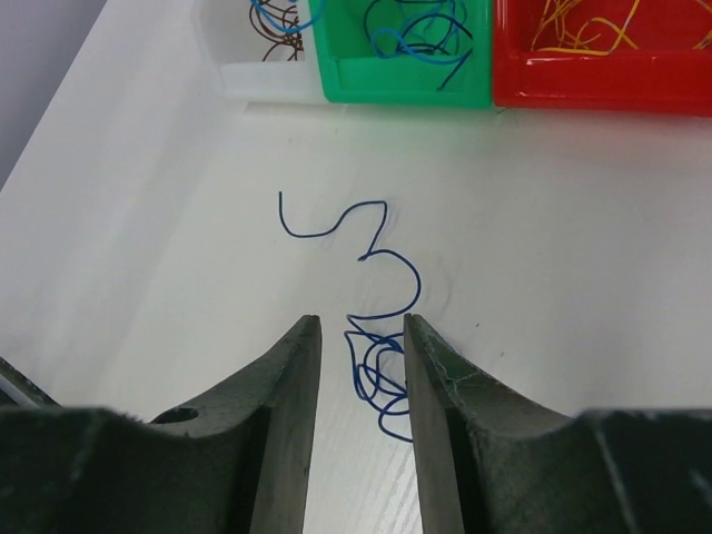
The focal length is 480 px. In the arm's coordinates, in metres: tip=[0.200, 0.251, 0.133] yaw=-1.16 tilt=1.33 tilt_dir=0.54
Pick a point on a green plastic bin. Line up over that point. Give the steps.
Green plastic bin: pixel (365, 78)
Where the gripper would land: (473, 384)
Gap right in the picture ≈ -0.041 m
Gap up in the picture ≈ 0.190 m
Picture right, in the arm's axes = (cos(yaw), sin(yaw)) = (cos(-1.16), sin(-1.16)) = (0.399, -0.917)
Picture up, in the arm's axes = (-sin(yaw), cos(yaw)) = (0.917, 0.399)
Move = gap right × picture right + gap up × picture up = -0.041 × (0.399, -0.917) + 0.190 × (0.917, 0.399) = (0.158, 0.113) m
Goal = tip + move = (0.200, 0.251) + (0.158, 0.113) = (0.358, 0.364) m
Distance to move = √(0.158² + 0.113²) = 0.194 m
Lined up before the move (within 0.02 m)? 0.194 ≥ 0.02, so no
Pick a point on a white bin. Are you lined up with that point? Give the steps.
White bin: pixel (274, 80)
Where the gripper would land: (473, 384)
Gap right in the picture ≈ -0.119 m
Gap up in the picture ≈ 0.225 m
Picture right, in the arm's axes = (cos(yaw), sin(yaw)) = (cos(-1.16), sin(-1.16)) = (0.399, -0.917)
Picture up, in the arm's axes = (-sin(yaw), cos(yaw)) = (0.917, 0.399)
Move = gap right × picture right + gap up × picture up = -0.119 × (0.399, -0.917) + 0.225 × (0.917, 0.399) = (0.159, 0.199) m
Goal = tip + move = (0.200, 0.251) + (0.159, 0.199) = (0.359, 0.450) m
Distance to move = √(0.159² + 0.199²) = 0.255 m
Lined up (within 0.02 m)? 0.255 ≥ 0.02, so no
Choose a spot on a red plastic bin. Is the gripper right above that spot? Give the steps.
Red plastic bin: pixel (663, 78)
Where the gripper would land: (473, 384)
Gap right in the picture ≈ 0.112 m
Gap up in the picture ≈ 0.125 m
Picture right, in the arm's axes = (cos(yaw), sin(yaw)) = (cos(-1.16), sin(-1.16)) = (0.399, -0.917)
Picture up, in the arm's axes = (-sin(yaw), cos(yaw)) = (0.917, 0.399)
Move = gap right × picture right + gap up × picture up = 0.112 × (0.399, -0.917) + 0.125 × (0.917, 0.399) = (0.159, -0.053) m
Goal = tip + move = (0.200, 0.251) + (0.159, -0.053) = (0.359, 0.198) m
Distance to move = √(0.159² + (-0.053)²) = 0.168 m
Lined up (within 0.02 m)? 0.168 ≥ 0.02, so no
